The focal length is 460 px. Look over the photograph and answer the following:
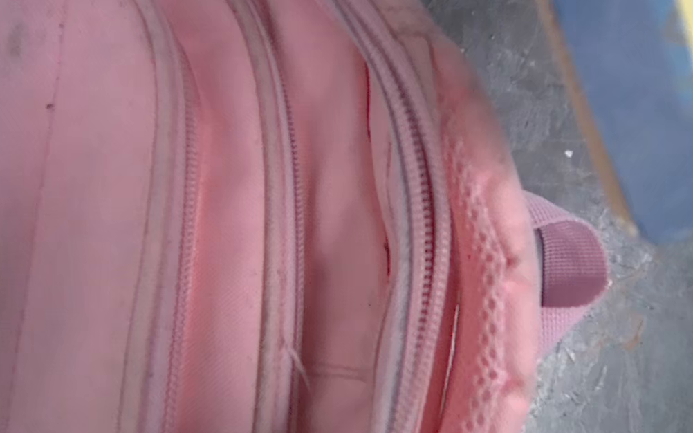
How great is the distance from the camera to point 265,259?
12.8cm

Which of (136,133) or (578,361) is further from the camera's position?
(578,361)

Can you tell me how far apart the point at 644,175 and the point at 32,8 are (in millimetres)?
161

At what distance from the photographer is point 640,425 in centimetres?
16.3

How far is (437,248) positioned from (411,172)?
17 millimetres

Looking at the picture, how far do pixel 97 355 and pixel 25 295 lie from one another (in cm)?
2.5

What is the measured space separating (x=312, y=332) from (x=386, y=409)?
4.2 centimetres

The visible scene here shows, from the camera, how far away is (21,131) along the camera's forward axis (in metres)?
0.135

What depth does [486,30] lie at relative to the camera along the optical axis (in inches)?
7.28

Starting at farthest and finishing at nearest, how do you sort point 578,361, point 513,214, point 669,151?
point 578,361 > point 513,214 > point 669,151

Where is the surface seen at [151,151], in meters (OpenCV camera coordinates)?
(-0.054, -0.017, 0.133)

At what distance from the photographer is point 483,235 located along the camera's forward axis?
0.332 ft

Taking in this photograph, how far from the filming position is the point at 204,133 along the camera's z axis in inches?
5.46

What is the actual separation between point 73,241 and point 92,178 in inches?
0.66

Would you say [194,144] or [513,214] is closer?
[513,214]

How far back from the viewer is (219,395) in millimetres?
125

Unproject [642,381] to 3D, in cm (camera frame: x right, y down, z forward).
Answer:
(11.0, 5.7, 16.6)

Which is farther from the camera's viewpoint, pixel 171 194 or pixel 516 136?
pixel 516 136

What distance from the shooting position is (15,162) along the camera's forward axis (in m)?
0.134

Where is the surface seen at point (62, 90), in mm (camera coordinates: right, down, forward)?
(-80, -33, 137)

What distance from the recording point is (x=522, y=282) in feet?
0.326

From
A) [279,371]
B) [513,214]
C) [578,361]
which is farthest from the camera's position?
[578,361]

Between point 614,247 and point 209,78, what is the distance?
0.155 m
